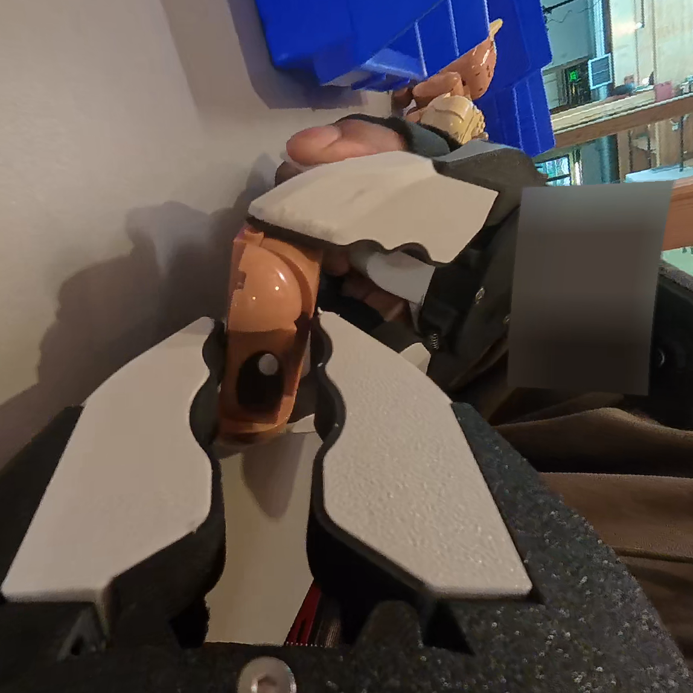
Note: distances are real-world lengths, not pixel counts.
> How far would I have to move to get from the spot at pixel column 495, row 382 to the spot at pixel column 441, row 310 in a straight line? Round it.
21 cm.
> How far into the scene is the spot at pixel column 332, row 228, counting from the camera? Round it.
13 cm.
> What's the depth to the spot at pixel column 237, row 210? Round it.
23 cm.
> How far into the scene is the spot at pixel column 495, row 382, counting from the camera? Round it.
40 cm.
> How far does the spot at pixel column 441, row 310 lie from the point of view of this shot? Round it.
21 cm.
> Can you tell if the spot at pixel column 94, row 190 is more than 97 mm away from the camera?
Yes.
